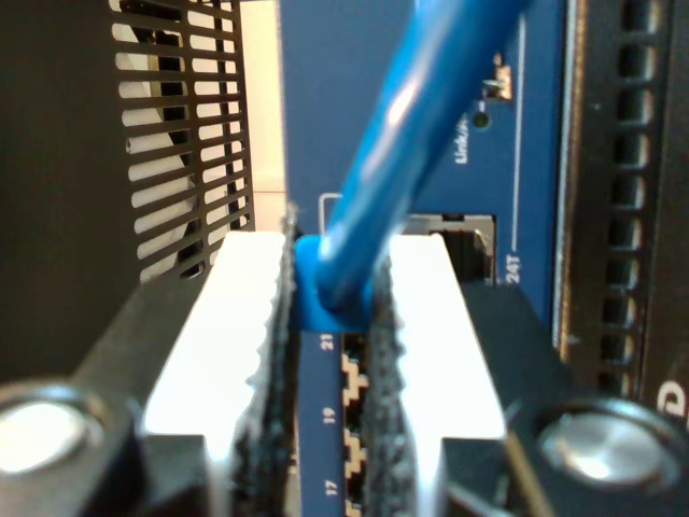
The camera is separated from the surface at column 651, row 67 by 8.8 centimeters.
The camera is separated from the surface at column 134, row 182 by 35.8 centimeters.
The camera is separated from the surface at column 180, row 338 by 7.8 centimeters.
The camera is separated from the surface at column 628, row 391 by 9.9 centimeters.
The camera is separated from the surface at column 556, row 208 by 10.4 centimeters.
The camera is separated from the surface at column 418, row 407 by 6.7 centimeters.
